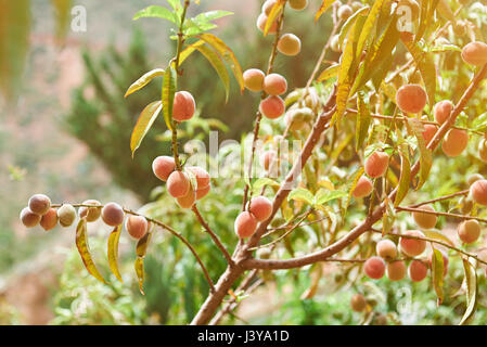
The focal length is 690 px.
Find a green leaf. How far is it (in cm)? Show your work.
Position in the image: (470, 292)
Opposite edges: (466, 323), (468, 259)
Span in the image = sqrt((468 - 466)**2 + (323 - 259)**2) = 64 px
Actual span ~ 10.8 cm
Distance = focal length * actual span / span in the image = 690 * 10.8 / 64 = 116.4 cm
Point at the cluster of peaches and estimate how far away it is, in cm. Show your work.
Position in the image: (86, 211)
Opposite edges: (22, 210), (149, 222)
Span in the image = sqrt((149 - 22)**2 + (222 - 210)**2) = 128 px
Actual span ~ 20.9 cm
Distance = focal length * actual span / span in the image = 690 * 20.9 / 128 = 112.7 cm
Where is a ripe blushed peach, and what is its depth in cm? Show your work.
Position in the image: (411, 99)
Opposite edges: (396, 98), (425, 99)
Span in the image = sqrt((425 - 396)**2 + (99 - 98)**2) = 29 px
Actual span ~ 4.6 cm
Distance = focal length * actual span / span in the image = 690 * 4.6 / 29 = 109.4 cm
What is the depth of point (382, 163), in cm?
109.9
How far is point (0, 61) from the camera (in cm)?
61.2
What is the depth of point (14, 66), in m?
0.613
